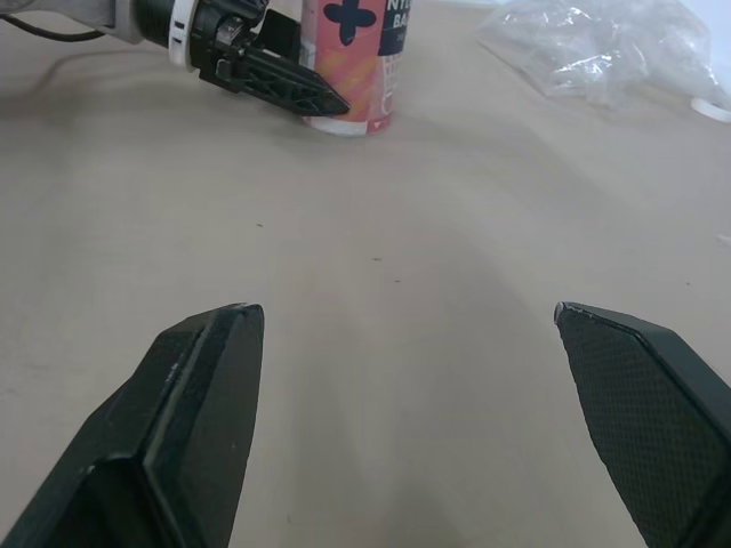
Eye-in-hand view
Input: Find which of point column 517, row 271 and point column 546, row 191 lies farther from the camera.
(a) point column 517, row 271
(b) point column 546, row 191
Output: b
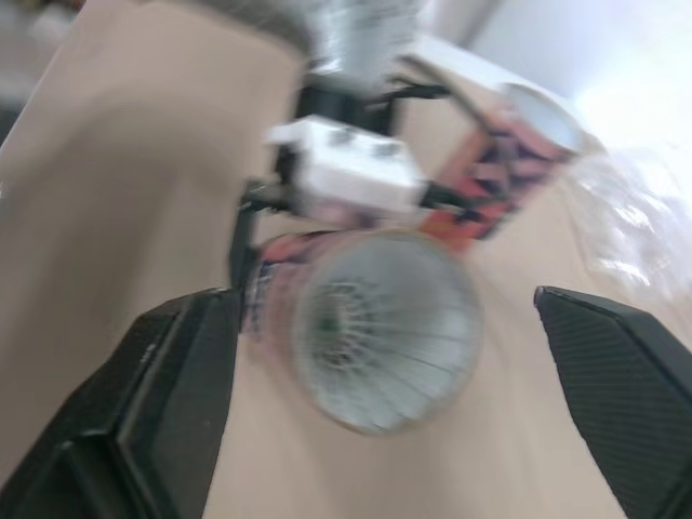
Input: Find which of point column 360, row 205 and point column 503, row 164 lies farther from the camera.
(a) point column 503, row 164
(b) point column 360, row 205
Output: a
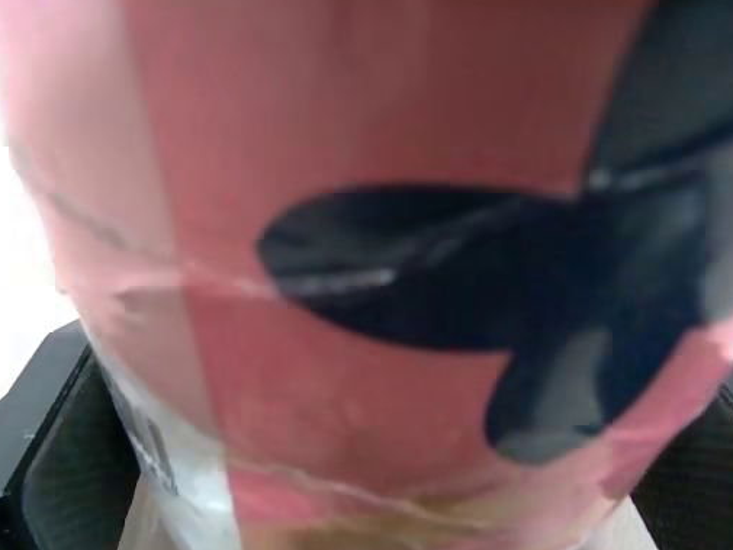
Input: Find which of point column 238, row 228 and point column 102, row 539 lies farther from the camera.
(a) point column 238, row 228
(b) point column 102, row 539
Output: b
